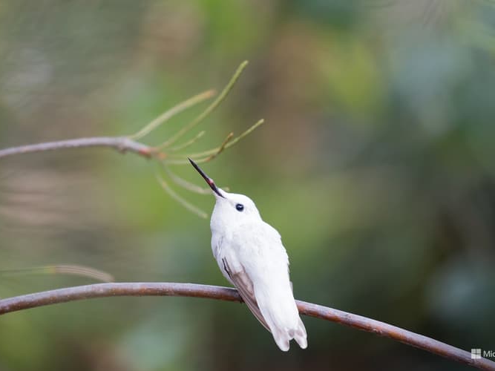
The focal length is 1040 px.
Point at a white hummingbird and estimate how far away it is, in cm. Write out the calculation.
Location: (254, 263)
Edges: (191, 159), (302, 348)
Apparent size = √((302 − 191)² + (348 − 159)²) = 219 px
Physical size ≈ 8.3 cm
Depth = focal length × physical size ÷ apparent size = 1040 × 8.3 ÷ 219 = 39.4 cm
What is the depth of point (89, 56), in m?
0.443
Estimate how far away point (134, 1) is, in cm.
45.9
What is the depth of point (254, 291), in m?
0.381
